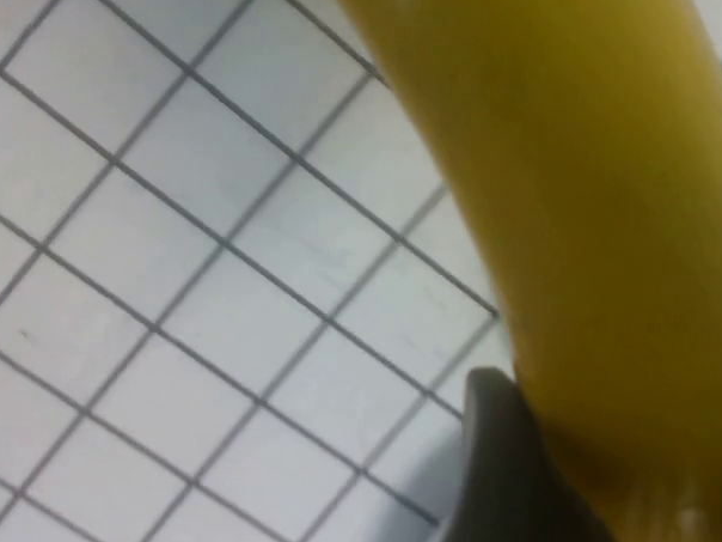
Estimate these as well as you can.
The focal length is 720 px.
I'd like the distance from the camera to point (43,66).
A: 97.0 cm
B: 25.1 cm
C: 49.4 cm
D: 190.7 cm
B

which is nearer, point (51,37) or point (430,504)
A: point (430,504)
B: point (51,37)
A

Point (344,523) vs point (632,160): is the first one nearer the camera?
A: No
B: Yes
A

is point (421,399) closer than 14 cm to the camera
A: Yes
B: No
B

In this picture, how far from the camera is point (236,276)?
A: 5.2 cm
B: 26.0 cm
C: 15.2 cm
D: 8.9 cm
B

